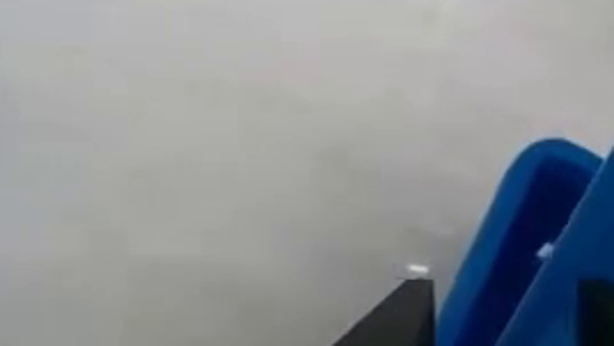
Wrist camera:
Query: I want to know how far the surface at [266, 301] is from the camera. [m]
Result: 0.213
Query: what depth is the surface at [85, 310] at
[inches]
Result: 8.5
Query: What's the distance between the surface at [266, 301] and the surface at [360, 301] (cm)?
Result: 2.6
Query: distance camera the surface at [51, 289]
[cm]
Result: 21.9
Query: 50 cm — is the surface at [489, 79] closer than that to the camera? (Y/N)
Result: Y
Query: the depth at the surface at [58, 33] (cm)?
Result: 23.9
